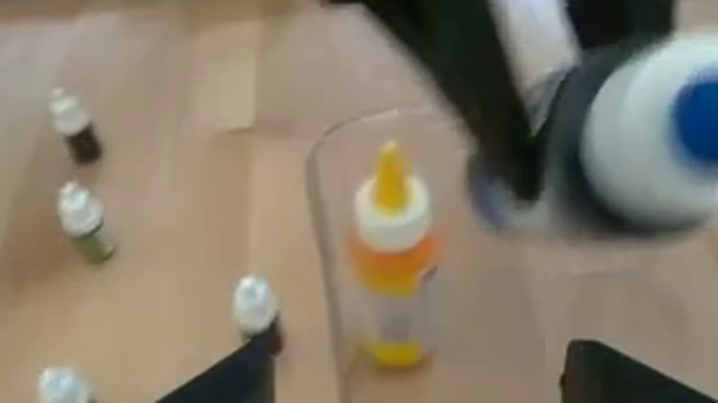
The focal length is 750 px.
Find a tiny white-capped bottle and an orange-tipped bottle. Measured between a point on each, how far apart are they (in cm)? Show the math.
Tiny white-capped bottle: at (81, 210), depth ≈ 37.8 cm
Orange-tipped bottle: at (394, 240), depth ≈ 27.4 cm
Difference in the image plane ≈ 15.1 cm
Depth difference = 37.8 − 27.4 = 10.4 cm
Distance = √(difference in the image plane² + depth difference²) = √(15.1² + 10.4²) = 18.3 cm
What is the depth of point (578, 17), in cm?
18.0
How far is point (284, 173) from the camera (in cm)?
43.4
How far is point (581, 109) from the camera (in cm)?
12.4
